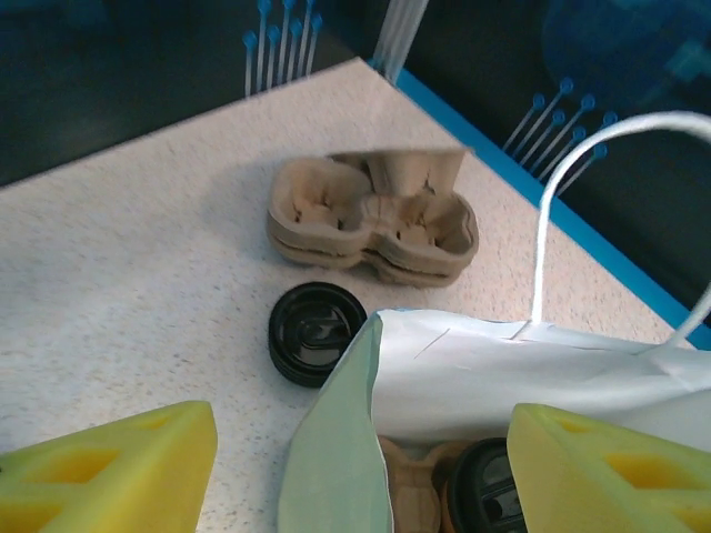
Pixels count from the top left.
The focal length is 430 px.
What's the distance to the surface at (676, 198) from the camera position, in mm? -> The camera is 552mm from the surface at (676, 198).
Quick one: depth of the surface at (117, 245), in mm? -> Looks like 434mm.
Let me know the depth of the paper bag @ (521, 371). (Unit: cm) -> It's roughly 22.5cm from the lens.
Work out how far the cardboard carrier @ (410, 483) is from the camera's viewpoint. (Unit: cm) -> That's 34.8cm.
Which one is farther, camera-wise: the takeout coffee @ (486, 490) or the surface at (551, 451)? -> The takeout coffee @ (486, 490) is further away.
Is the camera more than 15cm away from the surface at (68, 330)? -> yes
